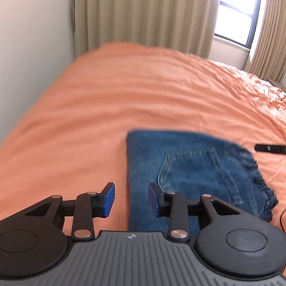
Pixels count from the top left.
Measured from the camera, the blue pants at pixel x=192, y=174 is 24.4 centimetres away.
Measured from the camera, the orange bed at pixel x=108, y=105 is 42.8 centimetres away.
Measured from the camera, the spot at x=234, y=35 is 141.9 centimetres away.
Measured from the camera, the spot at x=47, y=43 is 89.5 centimetres away.
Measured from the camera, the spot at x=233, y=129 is 43.9 centimetres away.
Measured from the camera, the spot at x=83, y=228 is 6.2 centimetres away.
